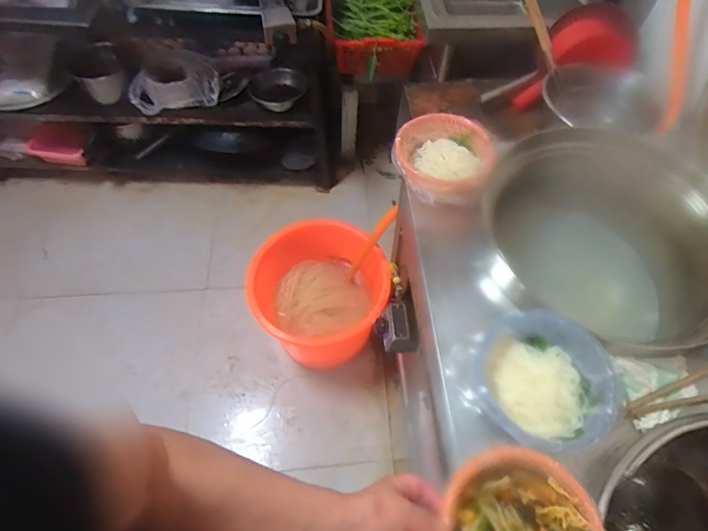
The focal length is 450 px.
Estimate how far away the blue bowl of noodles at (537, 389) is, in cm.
62.7
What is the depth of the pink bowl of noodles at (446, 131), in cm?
86.4
